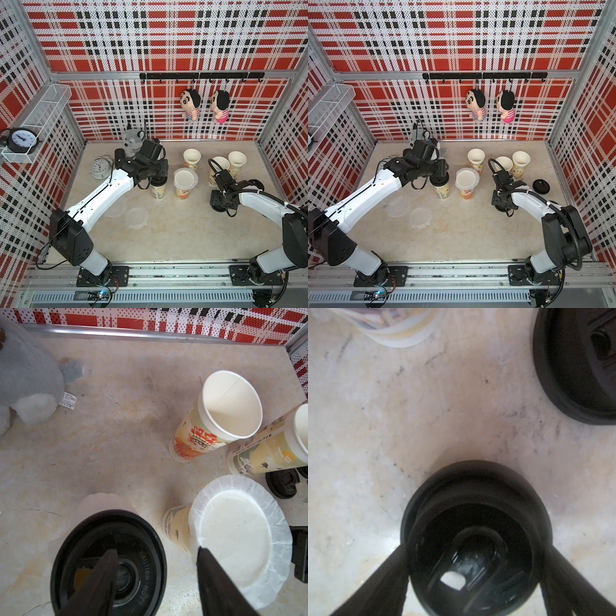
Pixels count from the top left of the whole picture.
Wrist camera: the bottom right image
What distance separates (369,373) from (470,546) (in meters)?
0.11

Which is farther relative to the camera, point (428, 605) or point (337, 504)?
point (337, 504)

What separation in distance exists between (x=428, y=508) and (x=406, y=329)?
8.7 cm

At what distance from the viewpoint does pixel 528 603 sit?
0.13 meters

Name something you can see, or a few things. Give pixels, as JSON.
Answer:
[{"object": "black lid", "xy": [475, 500]}]

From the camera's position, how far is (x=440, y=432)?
0.366 feet

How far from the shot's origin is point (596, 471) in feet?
0.35

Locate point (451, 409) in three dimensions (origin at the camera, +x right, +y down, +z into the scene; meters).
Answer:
(-0.006, -0.031, 0.108)

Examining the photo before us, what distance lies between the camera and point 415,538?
0.09 metres

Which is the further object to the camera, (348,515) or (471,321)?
(348,515)

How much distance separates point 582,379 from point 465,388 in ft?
0.21

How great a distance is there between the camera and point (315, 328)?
10.7 cm

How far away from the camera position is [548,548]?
8.3 centimetres

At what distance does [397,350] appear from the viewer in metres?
0.10

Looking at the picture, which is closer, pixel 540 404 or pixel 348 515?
pixel 540 404

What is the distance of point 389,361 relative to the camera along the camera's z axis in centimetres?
10.6

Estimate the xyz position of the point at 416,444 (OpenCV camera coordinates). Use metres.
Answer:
(-0.029, -0.010, 0.114)

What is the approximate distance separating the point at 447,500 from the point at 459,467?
0.075ft
